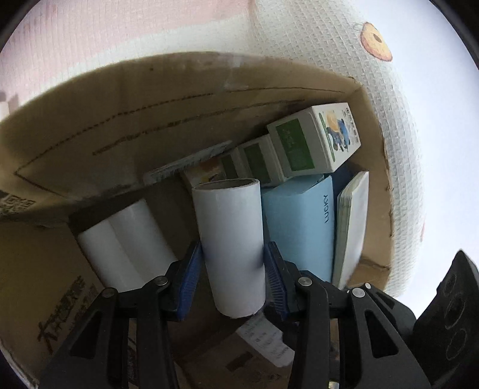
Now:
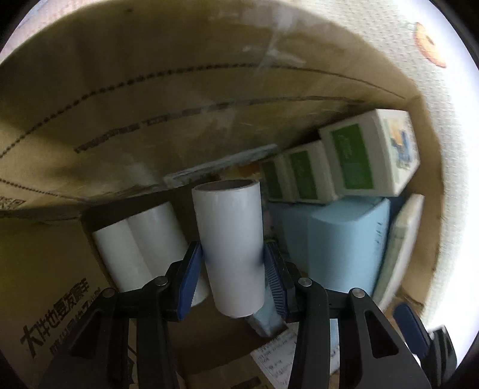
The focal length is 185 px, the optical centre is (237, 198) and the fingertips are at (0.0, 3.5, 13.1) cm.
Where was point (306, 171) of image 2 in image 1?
[259, 159]
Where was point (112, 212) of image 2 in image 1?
[93, 213]
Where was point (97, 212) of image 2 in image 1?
[81, 214]
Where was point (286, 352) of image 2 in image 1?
[268, 325]
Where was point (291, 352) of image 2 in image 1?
[272, 324]
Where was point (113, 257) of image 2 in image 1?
[98, 256]
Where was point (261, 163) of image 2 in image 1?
[220, 157]
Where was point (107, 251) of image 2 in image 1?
[93, 251]
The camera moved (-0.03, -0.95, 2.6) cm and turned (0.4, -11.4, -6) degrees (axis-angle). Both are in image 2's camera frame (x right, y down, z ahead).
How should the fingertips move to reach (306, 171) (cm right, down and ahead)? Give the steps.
Match in image 1: (259, 159)
Lens distortion: small
Without the rotation = (259, 159) rotated by (-0.4, 11.4, 6) degrees = (302, 163)
Disparity in y = 163 - 171 = -8 px, too small to triangulate
Estimated depth ~ 14.9 cm
Right of the camera ~ 5.9 cm
Down from the camera ~ -2.4 cm
Offset = (right, down, depth) - fingertips = (5.9, -2.4, 14.9) - (0.0, 3.5, 13.1) = (5.9, -5.9, 1.8) cm
Would closing now pinch that exact spot? no
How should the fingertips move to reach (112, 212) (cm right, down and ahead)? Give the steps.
Match in image 1: (93, 213)
Lens distortion: too large to triangulate
Estimated depth ~ 16.5 cm
Right of the camera ~ -13.5 cm
Down from the camera ~ 1.5 cm
Offset = (right, down, depth) - fingertips = (-13.5, 1.5, 16.5) - (0.0, 3.5, 13.1) = (-13.5, -2.0, 3.4) cm
Would closing now pinch that exact spot? no
